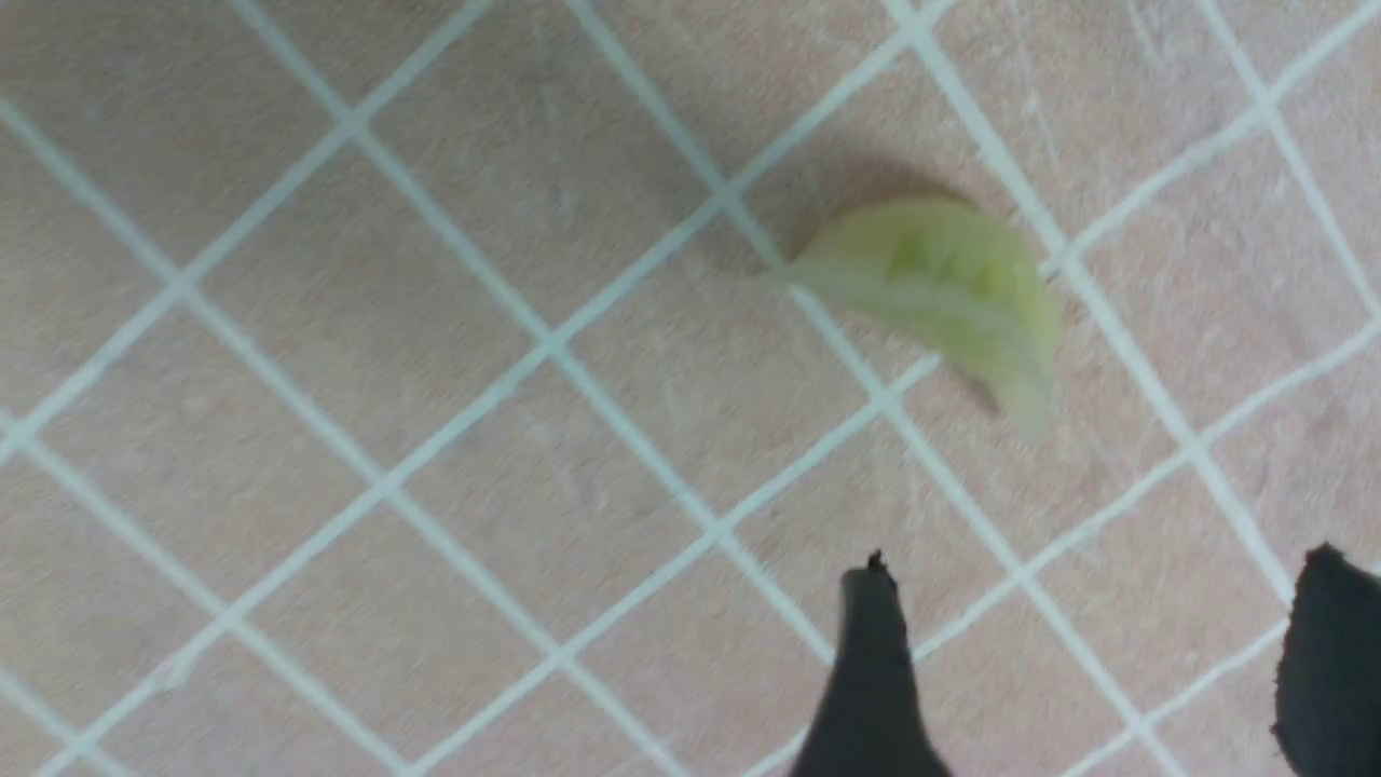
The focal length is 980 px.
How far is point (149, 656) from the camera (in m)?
0.189
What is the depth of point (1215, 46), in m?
0.172
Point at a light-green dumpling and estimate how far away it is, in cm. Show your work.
Pixel: (939, 291)
Edge pixels: (914, 341), (993, 217)
Size in pixels = sqrt((993 - 914)**2 + (341 - 217)**2) = 147 px
True size ~ 2.5 cm
Distance from the camera = focal length * true size / size in pixels = 980 * 2.5 / 147 = 16.7 cm
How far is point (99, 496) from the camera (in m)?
0.179
